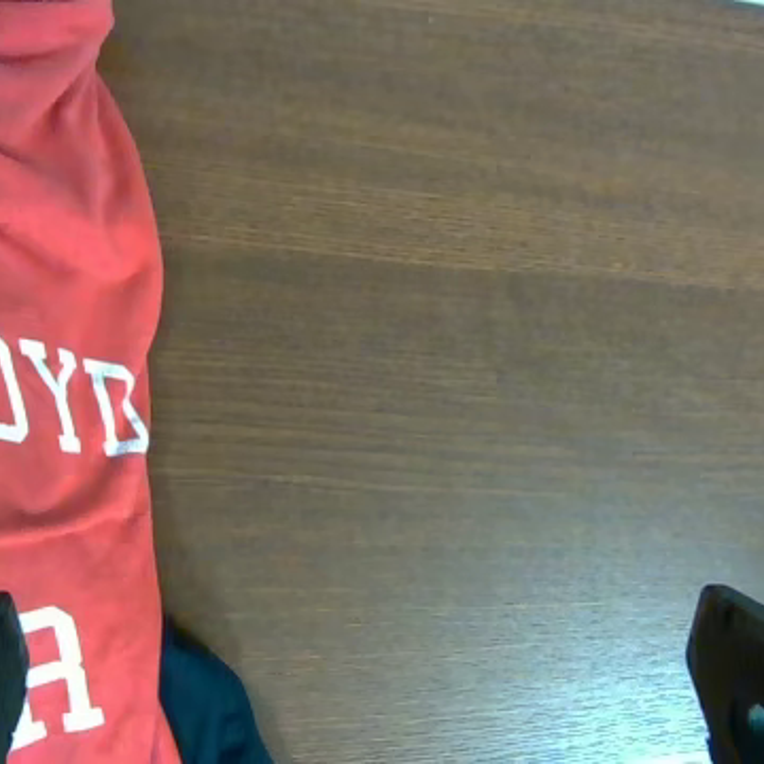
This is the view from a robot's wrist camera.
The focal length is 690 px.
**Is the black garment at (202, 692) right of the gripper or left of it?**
left

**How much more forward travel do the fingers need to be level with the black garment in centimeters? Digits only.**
12.7

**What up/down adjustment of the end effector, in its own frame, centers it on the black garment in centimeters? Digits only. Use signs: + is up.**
-16.7

